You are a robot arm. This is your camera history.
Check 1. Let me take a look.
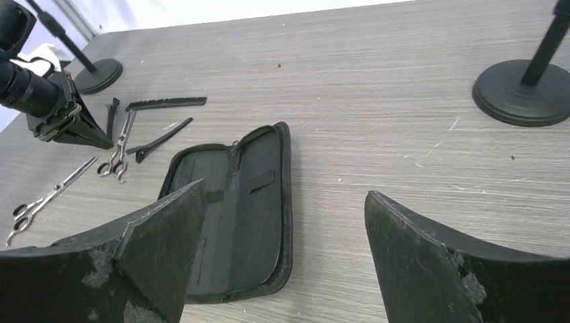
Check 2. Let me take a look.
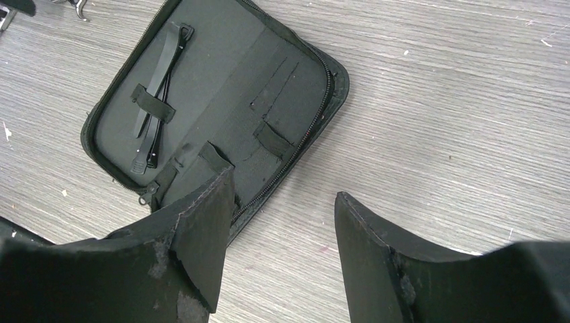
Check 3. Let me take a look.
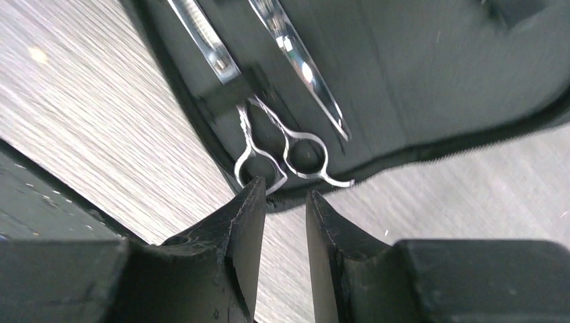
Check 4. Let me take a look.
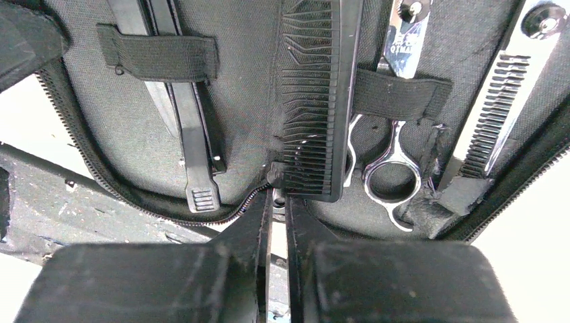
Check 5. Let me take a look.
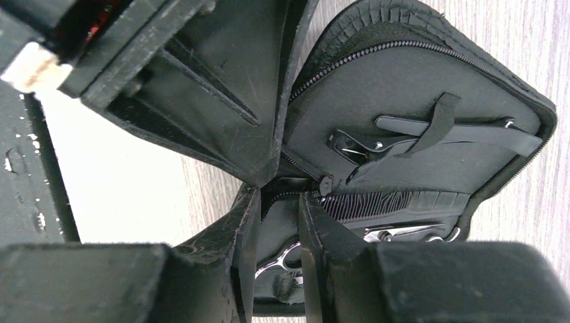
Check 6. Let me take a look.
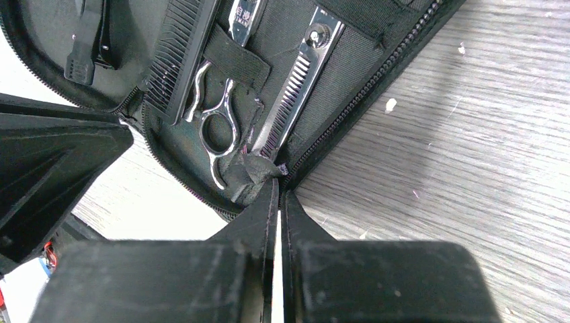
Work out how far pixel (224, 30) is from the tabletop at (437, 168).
roughly 0.109 metres
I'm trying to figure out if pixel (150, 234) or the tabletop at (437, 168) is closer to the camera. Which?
the tabletop at (437, 168)
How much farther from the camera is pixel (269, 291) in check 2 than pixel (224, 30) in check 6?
0.134 metres
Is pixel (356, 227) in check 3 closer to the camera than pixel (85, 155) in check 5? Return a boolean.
true
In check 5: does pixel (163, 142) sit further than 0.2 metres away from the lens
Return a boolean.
false
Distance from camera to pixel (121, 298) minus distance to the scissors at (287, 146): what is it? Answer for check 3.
roughly -0.143 metres
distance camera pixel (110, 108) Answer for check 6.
roughly 0.181 metres
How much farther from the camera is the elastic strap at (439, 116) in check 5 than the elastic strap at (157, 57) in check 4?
0.063 metres
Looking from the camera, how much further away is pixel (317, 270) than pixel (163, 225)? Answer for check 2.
roughly 0.162 metres
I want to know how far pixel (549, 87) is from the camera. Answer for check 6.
roughly 0.089 metres
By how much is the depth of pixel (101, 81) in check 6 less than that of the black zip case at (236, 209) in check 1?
0.183 metres
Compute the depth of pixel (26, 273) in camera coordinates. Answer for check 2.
roughly 0.037 metres
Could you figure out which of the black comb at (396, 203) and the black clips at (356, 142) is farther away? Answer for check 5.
the black comb
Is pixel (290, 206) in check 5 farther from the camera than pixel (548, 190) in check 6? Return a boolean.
true
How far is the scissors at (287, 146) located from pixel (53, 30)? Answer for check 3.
roughly 0.141 metres
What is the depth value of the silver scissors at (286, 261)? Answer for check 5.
roughly 0.190 metres
